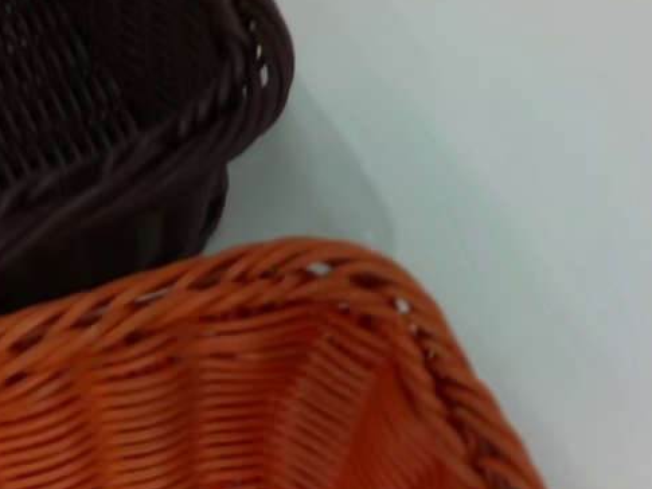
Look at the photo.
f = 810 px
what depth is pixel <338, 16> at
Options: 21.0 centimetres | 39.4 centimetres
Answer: 39.4 centimetres
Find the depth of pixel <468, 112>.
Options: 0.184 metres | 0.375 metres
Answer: 0.375 metres
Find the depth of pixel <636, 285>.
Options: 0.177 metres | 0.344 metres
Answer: 0.344 metres
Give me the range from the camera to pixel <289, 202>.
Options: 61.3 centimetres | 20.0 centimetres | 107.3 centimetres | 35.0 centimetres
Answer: 35.0 centimetres
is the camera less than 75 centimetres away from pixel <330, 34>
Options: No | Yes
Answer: Yes
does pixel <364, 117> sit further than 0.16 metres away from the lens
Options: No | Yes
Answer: Yes
